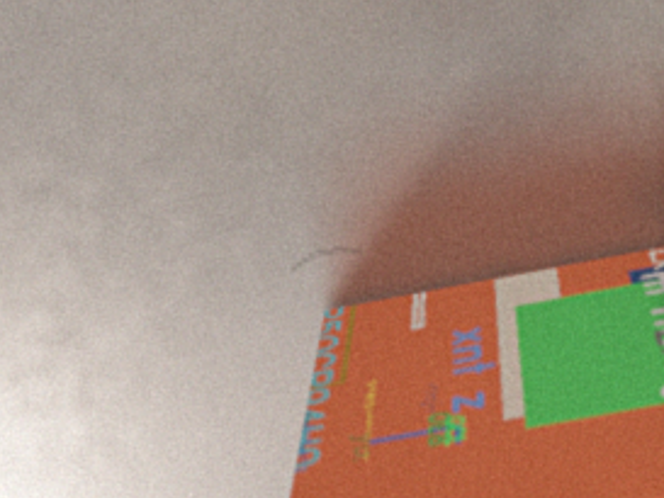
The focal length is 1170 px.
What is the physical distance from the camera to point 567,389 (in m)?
0.130

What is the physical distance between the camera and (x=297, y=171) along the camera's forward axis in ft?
0.503

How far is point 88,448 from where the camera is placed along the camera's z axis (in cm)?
17.7

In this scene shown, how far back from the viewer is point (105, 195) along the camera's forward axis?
0.158 metres

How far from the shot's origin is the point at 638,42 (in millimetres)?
141

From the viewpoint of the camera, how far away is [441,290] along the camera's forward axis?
158mm
